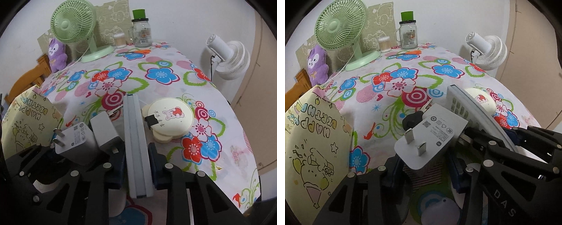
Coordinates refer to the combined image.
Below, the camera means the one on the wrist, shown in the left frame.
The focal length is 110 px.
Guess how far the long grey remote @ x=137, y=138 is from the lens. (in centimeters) 10.0 centimeters from the camera.
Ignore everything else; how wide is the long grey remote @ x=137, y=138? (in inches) Maybe 0.8 inches.
